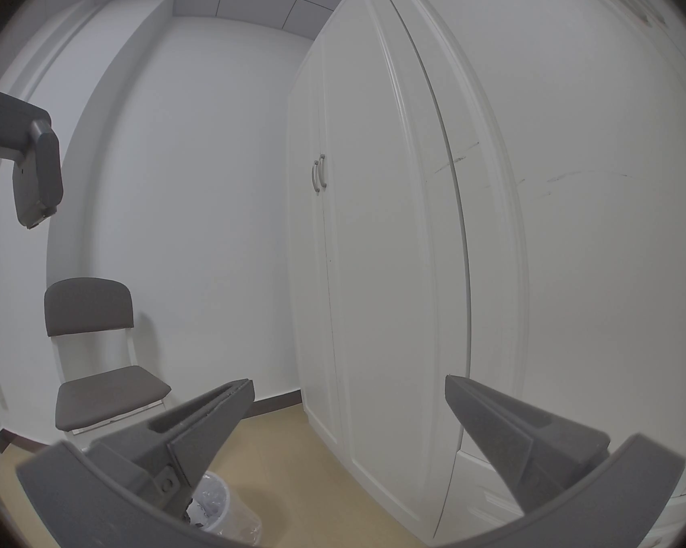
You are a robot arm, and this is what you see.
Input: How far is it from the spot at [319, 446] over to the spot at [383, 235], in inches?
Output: Estimated: 36.7 inches.
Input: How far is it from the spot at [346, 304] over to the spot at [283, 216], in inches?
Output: Estimated: 32.0 inches.
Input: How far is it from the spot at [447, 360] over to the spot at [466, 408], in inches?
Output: Estimated: 9.2 inches.
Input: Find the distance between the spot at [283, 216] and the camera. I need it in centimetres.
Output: That's 112.8 centimetres.
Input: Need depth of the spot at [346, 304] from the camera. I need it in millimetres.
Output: That's 509 millimetres.
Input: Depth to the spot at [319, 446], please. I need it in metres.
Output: About 0.752 metres from the camera.
